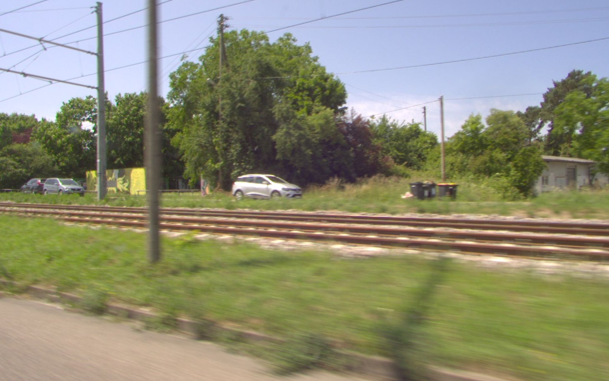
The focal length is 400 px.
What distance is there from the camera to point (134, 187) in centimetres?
4570

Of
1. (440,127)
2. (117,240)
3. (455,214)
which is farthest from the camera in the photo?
(440,127)

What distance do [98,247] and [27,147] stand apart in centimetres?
5832

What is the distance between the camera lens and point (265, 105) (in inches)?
1013

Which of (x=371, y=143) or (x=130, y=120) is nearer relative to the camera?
(x=371, y=143)

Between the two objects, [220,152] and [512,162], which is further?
[512,162]

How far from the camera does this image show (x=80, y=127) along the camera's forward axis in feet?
192

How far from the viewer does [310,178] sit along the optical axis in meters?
26.2

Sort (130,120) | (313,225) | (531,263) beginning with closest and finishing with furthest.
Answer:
(531,263)
(313,225)
(130,120)

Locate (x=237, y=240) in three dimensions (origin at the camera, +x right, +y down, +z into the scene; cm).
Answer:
(-118, 84, 705)

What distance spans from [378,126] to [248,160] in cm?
1569

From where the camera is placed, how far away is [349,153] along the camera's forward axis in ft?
91.7

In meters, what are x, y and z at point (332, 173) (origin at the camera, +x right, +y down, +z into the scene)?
(2.00, -1.20, 28.43)

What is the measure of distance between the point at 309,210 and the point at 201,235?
565 cm

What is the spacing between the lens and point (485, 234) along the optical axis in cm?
787

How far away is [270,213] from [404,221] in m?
4.67

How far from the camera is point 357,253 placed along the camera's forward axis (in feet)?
19.7

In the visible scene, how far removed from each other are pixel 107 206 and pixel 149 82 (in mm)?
14778

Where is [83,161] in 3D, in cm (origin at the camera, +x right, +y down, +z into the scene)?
(-3331, -422, 6113)

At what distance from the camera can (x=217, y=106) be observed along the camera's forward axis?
84.8 feet

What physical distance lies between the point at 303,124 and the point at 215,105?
637cm

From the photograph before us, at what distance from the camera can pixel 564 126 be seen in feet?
84.5
